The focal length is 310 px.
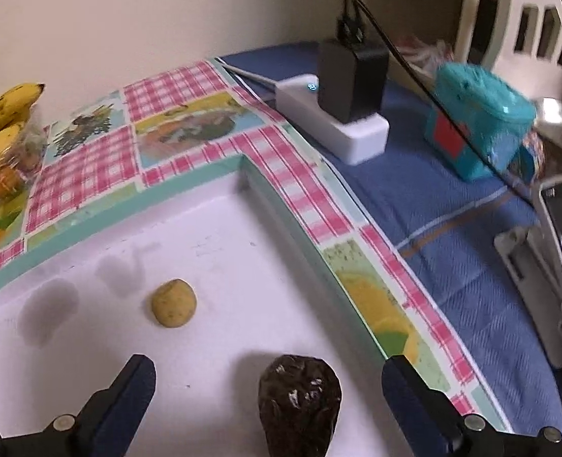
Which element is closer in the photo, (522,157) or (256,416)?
(256,416)

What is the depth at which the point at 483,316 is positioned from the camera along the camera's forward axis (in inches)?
6.30

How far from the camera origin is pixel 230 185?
0.216 meters

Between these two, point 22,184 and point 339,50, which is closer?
point 339,50

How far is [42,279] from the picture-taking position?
18.0cm

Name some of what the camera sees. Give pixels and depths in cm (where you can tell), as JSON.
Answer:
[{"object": "plain cream wall", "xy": [114, 10]}, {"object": "bench", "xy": [461, 210], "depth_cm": 21.3}]

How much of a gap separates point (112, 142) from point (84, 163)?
0.040m

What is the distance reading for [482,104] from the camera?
0.619ft

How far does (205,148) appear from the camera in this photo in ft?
0.816

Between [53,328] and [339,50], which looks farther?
[339,50]

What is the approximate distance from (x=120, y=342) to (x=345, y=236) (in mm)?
155

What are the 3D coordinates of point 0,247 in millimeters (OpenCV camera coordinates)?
(-260, 5, 203)

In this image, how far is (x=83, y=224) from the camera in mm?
179

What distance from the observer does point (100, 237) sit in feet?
0.623

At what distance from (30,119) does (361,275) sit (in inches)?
14.55

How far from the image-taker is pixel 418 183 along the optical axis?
23.0 cm

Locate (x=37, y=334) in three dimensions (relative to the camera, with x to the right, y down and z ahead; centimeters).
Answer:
(-16.7, 6.6, 15.6)

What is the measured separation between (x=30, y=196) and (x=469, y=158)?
415 millimetres
